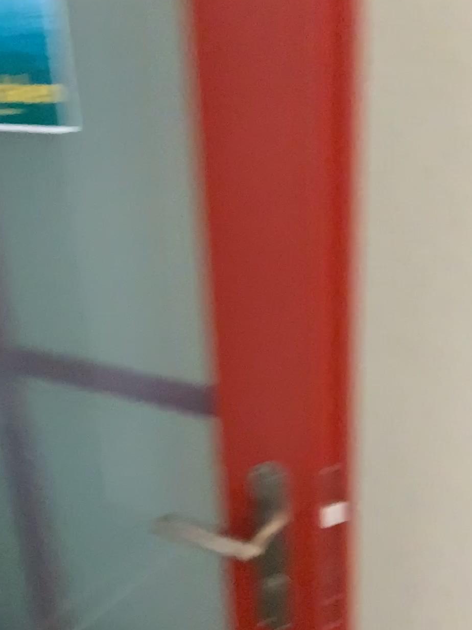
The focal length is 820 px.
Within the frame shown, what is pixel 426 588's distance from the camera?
1.38 metres

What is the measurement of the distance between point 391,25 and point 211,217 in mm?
433

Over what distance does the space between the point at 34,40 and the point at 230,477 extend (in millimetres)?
513

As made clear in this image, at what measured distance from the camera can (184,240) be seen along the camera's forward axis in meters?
1.24

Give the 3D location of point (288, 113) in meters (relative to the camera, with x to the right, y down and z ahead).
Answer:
(0.04, -0.17, 0.73)

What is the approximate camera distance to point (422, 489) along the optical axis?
1.32 meters

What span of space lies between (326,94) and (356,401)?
66 centimetres

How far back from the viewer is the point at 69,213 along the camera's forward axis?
1.39m

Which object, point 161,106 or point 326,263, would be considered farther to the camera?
point 161,106

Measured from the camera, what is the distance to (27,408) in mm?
1161

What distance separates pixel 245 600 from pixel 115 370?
1.04 ft

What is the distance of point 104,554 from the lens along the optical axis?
3.80 ft

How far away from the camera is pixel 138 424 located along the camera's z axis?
1.12 meters

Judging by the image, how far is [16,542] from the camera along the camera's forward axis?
4.00 feet

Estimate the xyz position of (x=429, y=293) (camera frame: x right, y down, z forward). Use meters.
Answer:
(0.27, -0.03, 1.18)

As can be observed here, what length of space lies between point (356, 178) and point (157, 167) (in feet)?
1.03

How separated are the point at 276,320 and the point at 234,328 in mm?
43

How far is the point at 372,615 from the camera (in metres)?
1.44

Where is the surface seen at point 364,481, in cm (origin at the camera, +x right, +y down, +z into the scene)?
(21, 27, 134)

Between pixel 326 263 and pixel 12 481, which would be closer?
pixel 326 263
